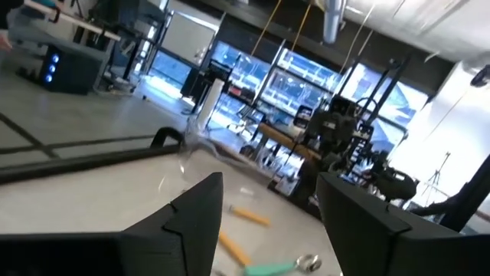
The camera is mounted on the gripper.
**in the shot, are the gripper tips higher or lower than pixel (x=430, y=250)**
higher

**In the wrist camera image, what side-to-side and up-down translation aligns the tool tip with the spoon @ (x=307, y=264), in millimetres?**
right by 102 millimetres and down by 323 millimetres

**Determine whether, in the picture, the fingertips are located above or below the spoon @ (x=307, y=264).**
above

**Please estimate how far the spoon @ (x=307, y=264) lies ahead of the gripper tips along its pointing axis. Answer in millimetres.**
262 millimetres

